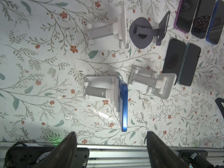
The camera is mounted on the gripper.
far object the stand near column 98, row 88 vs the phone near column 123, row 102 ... The stand
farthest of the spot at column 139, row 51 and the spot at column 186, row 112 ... The spot at column 186, row 112
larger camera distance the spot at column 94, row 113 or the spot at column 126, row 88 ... The spot at column 94, row 113
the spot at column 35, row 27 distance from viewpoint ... 21 centimeters
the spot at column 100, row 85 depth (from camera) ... 27 centimeters
